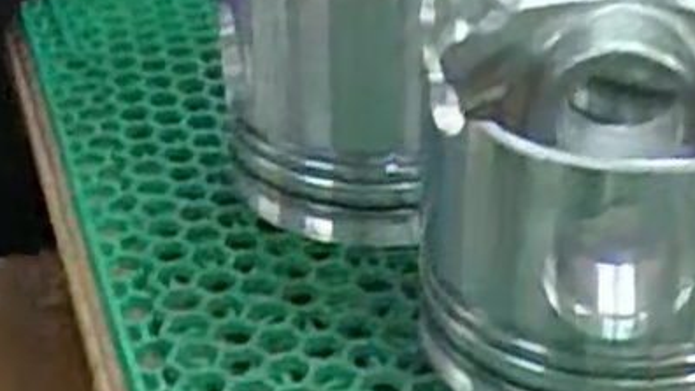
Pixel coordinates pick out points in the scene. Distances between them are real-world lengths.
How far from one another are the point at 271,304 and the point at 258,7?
0.080 metres

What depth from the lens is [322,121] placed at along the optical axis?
15.05 inches

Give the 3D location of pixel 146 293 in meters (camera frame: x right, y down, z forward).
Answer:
(-0.055, 0.027, 0.339)

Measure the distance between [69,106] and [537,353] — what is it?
8.72 inches

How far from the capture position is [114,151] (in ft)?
1.318

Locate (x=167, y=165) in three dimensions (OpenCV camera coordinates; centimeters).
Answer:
(-5.6, -0.9, 39.1)

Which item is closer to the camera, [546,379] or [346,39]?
[546,379]

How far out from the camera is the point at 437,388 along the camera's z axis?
302 millimetres

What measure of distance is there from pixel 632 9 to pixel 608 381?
9.6cm

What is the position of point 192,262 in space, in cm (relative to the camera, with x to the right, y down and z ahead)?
(-4.3, 1.9, 34.7)

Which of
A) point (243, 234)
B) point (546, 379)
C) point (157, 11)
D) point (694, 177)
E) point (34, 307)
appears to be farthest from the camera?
point (34, 307)

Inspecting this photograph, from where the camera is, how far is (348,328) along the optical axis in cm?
32.2

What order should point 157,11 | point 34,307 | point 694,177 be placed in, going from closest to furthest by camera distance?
point 694,177 → point 157,11 → point 34,307

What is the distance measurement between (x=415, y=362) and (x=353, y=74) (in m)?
0.093

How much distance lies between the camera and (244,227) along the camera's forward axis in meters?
0.359

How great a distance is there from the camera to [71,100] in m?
0.439

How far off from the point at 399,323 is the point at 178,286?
6.2 cm

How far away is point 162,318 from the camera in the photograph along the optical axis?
33.0 cm

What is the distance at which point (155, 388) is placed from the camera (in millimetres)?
308

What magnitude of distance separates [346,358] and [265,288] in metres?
0.037

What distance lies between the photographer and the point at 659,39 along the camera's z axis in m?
0.309

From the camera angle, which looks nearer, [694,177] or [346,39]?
[694,177]

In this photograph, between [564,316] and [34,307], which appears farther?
[34,307]
